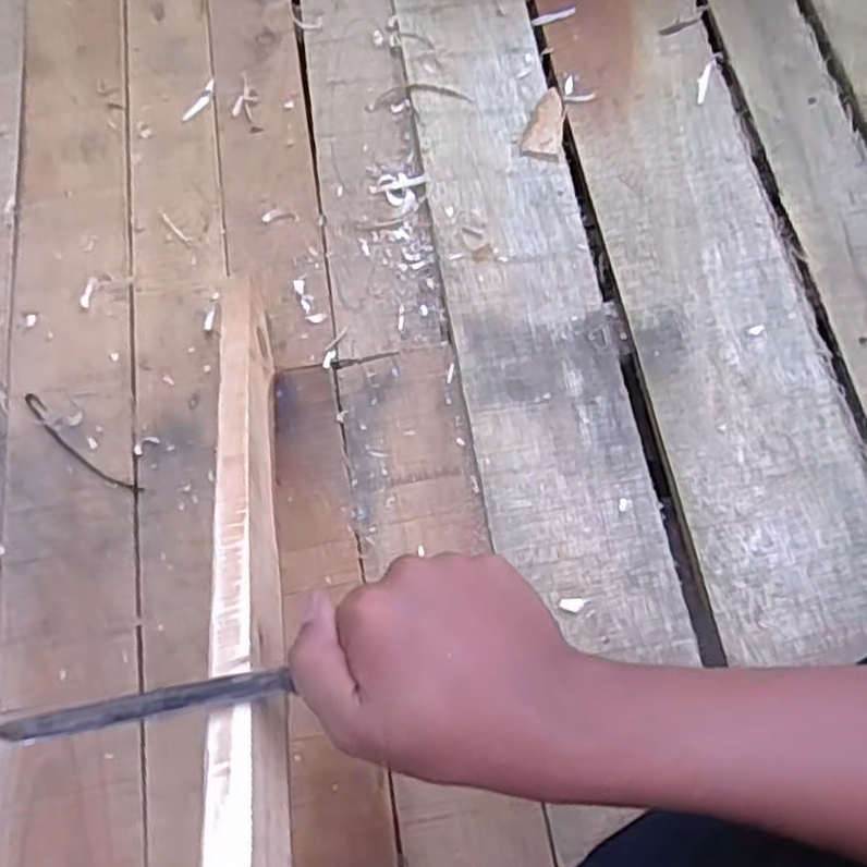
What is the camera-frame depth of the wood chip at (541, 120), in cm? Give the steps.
Edge pixels: (554, 87), (537, 158)
True span parallel to the image plane ≈ 5.9 cm
Span in pixels = √((554 - 537)² + (158 - 87)²) = 73 px
Focal length ≈ 800 px
Depth = focal length × true span / span in pixels = 800 × 5.9 / 73 = 64.7 cm
